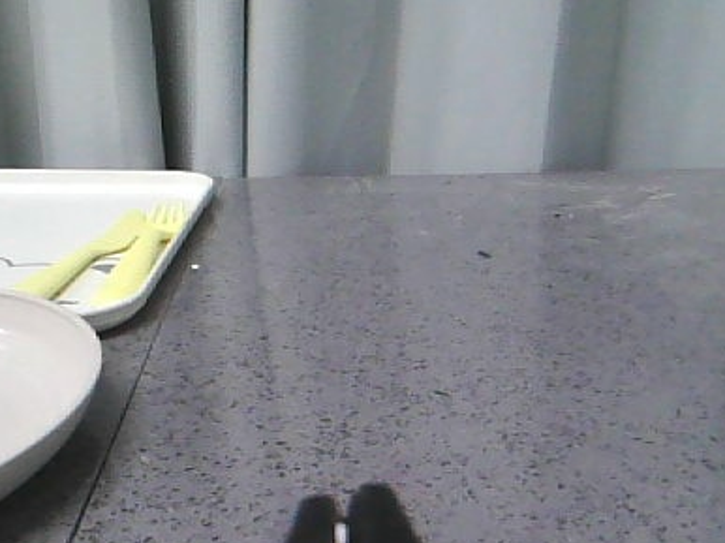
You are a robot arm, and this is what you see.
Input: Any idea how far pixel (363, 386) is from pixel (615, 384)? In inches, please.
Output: About 4.0 in
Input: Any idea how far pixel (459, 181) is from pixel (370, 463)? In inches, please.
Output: About 15.8 in
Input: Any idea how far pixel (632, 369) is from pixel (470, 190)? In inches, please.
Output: About 11.7 in
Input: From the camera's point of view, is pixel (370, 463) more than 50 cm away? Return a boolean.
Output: False
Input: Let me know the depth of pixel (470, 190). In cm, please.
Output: About 66.8 cm
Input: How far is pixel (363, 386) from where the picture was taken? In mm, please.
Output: About 376 mm
